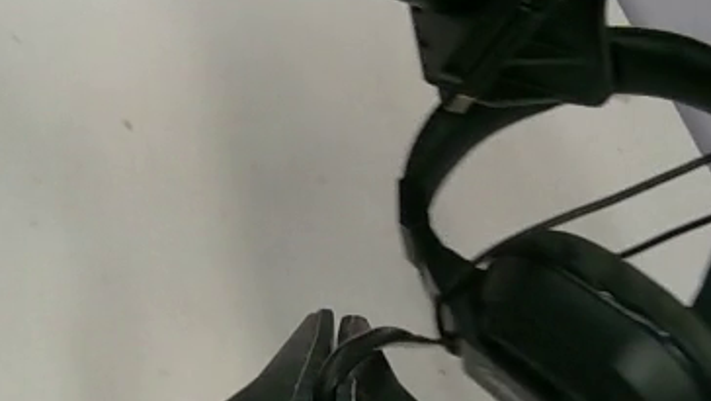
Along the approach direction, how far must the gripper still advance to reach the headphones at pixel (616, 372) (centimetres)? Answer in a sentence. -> Measured along the approach axis, the fingertips are short of the headphones at pixel (616, 372) by 4.1 cm.
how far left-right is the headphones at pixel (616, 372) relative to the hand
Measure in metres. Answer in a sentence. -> The lateral move that lines the hand up with the headphones at pixel (616, 372) is 0.085 m right.
